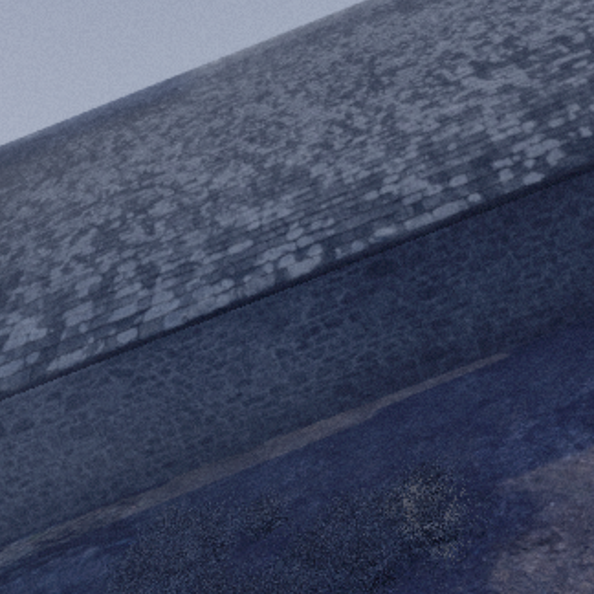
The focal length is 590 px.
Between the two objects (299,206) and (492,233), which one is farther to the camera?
(299,206)

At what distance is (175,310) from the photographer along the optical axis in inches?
482

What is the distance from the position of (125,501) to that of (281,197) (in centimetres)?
680

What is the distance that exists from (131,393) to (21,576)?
3324mm

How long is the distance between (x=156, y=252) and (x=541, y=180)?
8.30m

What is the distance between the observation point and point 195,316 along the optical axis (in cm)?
1193

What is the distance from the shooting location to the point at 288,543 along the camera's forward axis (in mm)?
7682

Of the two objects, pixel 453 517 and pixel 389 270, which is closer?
pixel 453 517

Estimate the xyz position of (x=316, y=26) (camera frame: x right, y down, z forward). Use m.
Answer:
(0.56, -8.05, 16.57)

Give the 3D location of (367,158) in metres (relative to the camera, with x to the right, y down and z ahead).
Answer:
(1.57, -3.08, 12.57)

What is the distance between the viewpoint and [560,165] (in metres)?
10.5

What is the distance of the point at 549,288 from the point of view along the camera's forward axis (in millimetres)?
11052

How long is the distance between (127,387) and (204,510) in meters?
3.99

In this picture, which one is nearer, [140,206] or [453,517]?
[453,517]

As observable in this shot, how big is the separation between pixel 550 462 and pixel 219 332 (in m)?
6.86

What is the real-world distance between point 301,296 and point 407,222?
2544mm

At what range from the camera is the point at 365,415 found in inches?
451

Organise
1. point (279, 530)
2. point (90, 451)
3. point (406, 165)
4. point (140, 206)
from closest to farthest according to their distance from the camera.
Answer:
point (279, 530), point (406, 165), point (90, 451), point (140, 206)

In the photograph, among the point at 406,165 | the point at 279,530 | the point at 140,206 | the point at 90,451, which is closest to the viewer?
the point at 279,530

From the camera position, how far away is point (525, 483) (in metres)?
7.20

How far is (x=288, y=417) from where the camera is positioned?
12.3m

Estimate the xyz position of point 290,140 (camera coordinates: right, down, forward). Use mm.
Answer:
(-135, -3807, 13880)

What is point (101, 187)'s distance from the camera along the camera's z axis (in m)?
15.6
